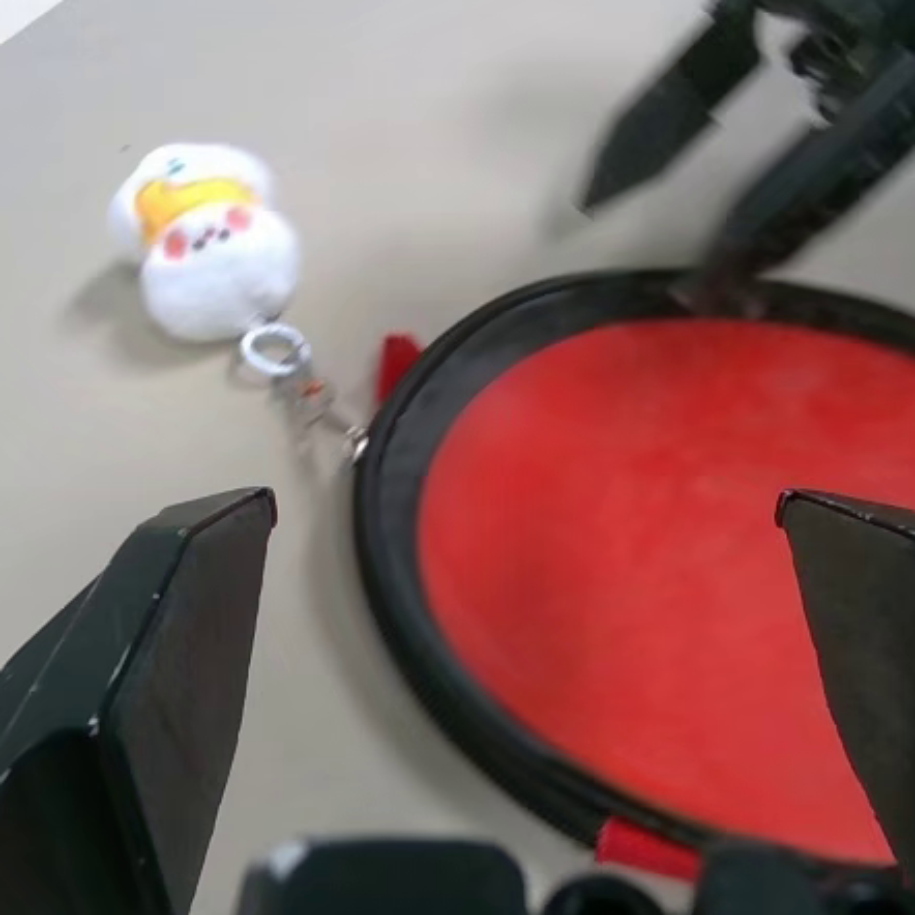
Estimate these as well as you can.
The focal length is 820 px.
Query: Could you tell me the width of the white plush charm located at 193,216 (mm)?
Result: 46 mm
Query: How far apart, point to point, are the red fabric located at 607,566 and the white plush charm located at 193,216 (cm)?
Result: 16.7 cm
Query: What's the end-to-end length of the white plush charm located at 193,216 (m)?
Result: 0.066 m
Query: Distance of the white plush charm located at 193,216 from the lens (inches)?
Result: 10.1 in
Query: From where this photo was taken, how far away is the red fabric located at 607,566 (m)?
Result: 0.209 m
